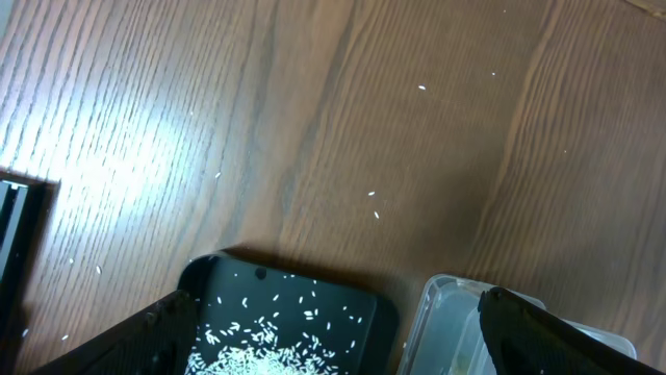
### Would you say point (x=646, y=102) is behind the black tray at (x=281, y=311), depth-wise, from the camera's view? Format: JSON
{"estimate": true}

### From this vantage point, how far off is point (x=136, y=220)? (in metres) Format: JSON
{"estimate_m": 0.291}

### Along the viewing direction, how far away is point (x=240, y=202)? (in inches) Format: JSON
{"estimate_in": 12.0}

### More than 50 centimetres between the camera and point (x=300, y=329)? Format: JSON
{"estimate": false}

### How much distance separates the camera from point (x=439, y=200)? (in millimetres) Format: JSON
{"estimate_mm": 335}

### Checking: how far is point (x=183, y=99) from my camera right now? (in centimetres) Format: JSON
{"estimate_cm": 29.1}

